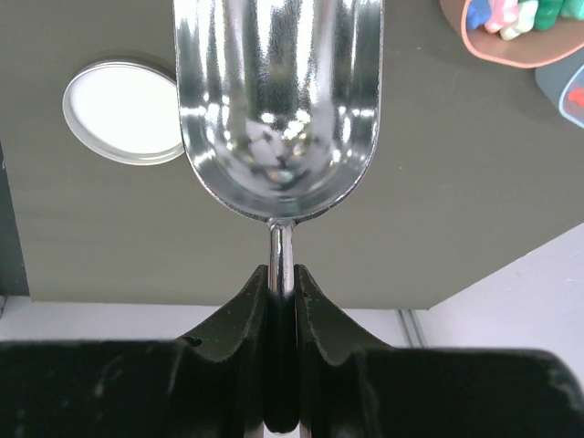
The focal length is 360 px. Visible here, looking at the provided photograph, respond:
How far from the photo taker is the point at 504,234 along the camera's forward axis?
0.520 meters

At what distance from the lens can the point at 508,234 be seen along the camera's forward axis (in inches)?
20.49

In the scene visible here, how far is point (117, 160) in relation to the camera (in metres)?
0.276

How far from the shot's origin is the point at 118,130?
26.2cm

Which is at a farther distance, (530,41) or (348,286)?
(348,286)

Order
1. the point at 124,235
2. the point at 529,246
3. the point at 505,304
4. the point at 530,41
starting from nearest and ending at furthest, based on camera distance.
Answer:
the point at 530,41 → the point at 124,235 → the point at 529,246 → the point at 505,304

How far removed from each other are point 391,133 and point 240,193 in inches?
9.50

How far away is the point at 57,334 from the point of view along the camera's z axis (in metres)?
0.494

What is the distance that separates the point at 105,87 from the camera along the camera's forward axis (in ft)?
0.762

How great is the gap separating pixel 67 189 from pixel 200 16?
271mm

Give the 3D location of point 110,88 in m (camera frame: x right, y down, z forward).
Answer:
(-0.120, -0.088, 0.234)

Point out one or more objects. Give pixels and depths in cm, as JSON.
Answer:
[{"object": "shiny metal scoop", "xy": [277, 110], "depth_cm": 9.6}]

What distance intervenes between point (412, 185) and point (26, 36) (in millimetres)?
338

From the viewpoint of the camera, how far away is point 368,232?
0.446m

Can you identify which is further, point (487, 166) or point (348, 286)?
point (348, 286)

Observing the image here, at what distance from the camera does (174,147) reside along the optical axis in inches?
11.17

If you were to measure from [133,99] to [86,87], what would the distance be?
0.095ft

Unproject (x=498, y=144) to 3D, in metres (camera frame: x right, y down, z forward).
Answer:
(0.202, -0.076, 0.346)
